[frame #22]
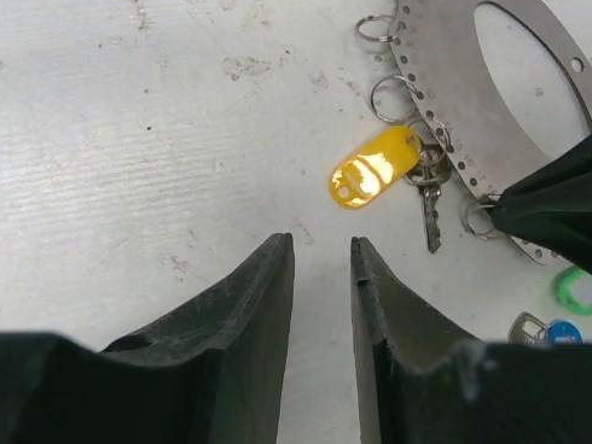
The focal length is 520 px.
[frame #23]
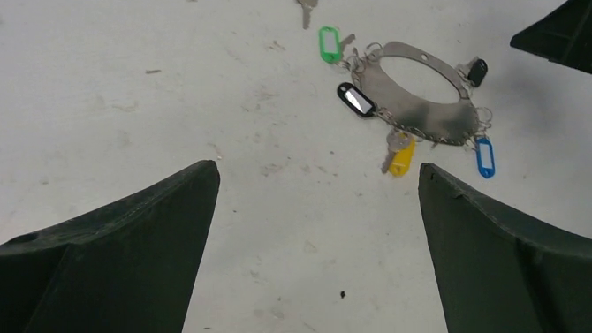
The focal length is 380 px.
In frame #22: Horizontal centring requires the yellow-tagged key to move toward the left.
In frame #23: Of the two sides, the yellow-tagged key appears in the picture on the right.
